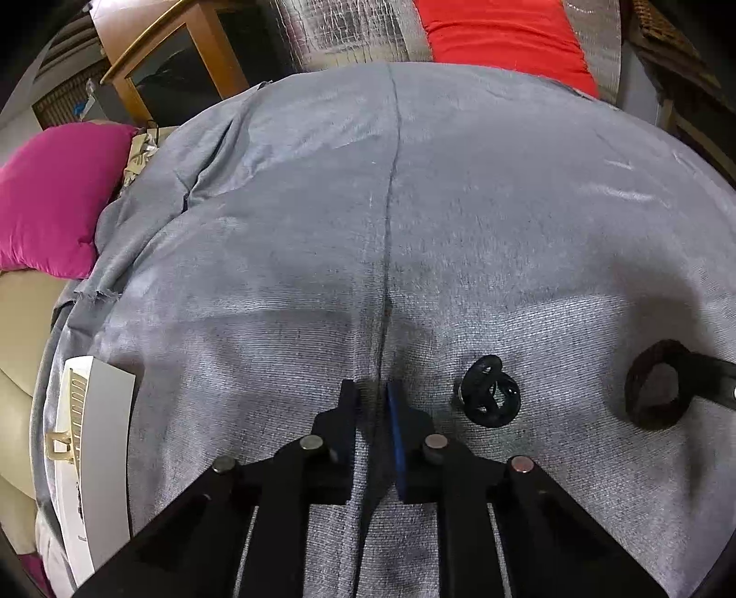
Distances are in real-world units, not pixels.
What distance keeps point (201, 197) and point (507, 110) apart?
44.9 cm

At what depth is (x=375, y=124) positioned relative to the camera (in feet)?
0.968

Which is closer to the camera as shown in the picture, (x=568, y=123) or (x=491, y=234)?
(x=491, y=234)

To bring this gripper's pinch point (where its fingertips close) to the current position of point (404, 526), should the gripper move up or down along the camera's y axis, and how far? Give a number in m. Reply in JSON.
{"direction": "down", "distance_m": 0.052}

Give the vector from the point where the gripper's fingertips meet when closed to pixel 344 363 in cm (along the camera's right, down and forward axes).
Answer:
(-1.1, -1.1, 0.8)

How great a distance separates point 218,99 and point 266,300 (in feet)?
2.395

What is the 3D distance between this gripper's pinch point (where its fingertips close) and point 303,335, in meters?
0.048

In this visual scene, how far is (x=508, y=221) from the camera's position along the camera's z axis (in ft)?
0.541

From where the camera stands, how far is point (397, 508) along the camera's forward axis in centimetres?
9.7

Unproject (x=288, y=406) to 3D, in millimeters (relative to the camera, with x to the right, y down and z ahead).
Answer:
(-39, 45, 131)

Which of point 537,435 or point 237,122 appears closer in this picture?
point 537,435

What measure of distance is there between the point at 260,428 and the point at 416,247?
0.138m

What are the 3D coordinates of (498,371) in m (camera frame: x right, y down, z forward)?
(0.060, 0.025, 0.116)

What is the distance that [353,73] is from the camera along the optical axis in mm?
303

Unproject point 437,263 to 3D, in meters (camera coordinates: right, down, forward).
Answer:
(0.042, -0.031, 0.161)

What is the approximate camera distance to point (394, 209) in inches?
7.73

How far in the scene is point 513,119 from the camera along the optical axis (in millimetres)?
256

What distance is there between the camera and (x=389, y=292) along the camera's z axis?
0.518 ft

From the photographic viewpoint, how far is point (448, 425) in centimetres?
11.6

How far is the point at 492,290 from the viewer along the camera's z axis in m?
0.143

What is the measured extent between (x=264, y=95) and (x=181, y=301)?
36.8 centimetres

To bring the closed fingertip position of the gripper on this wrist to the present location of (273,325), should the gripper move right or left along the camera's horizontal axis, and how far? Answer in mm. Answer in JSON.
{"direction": "left", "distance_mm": 55}

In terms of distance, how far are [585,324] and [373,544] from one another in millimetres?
146

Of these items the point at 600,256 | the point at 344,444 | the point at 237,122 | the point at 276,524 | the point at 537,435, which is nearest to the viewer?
the point at 276,524

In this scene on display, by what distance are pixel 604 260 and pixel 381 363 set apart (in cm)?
15.4

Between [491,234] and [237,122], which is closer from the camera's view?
[491,234]

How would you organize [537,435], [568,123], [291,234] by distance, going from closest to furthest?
[537,435], [291,234], [568,123]
